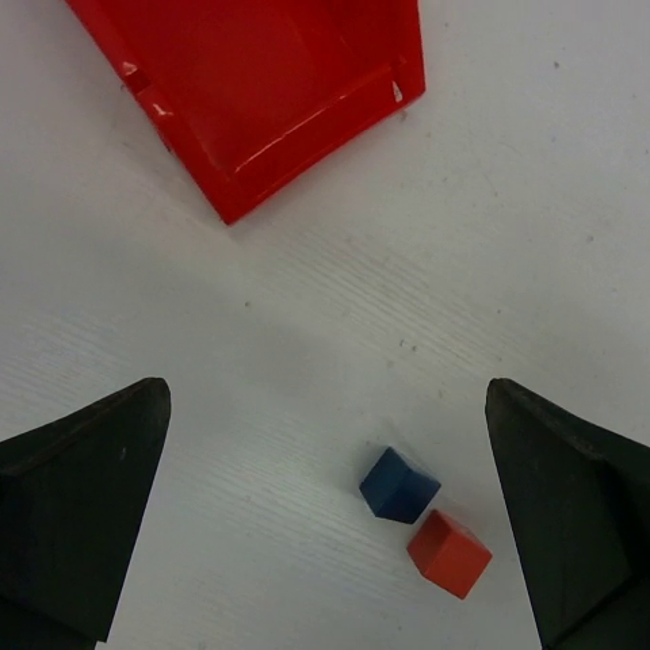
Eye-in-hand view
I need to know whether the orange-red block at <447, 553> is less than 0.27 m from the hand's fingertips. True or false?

true

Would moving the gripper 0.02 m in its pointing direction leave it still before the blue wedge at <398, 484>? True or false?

true

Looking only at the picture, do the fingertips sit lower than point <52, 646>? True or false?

false

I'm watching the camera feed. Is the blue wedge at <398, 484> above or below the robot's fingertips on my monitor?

below

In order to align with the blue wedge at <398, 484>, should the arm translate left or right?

right

